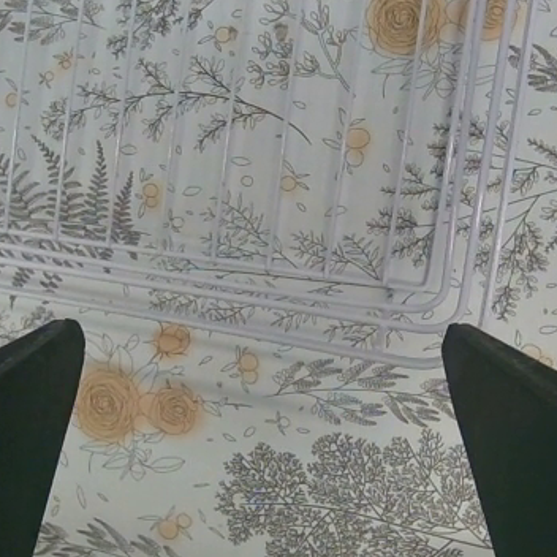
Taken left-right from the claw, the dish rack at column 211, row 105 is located 3.1 centimeters left.
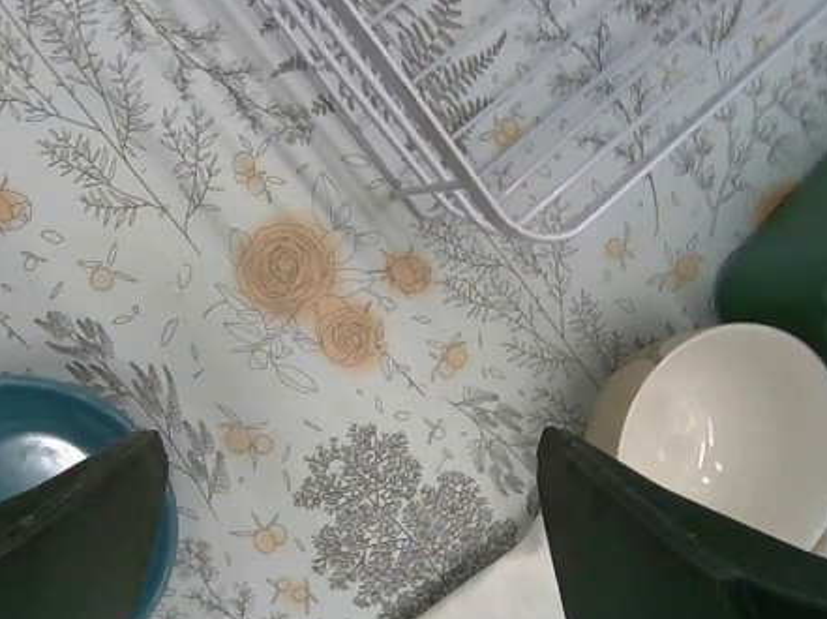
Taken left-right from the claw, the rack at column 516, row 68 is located 7.5 centimeters right.
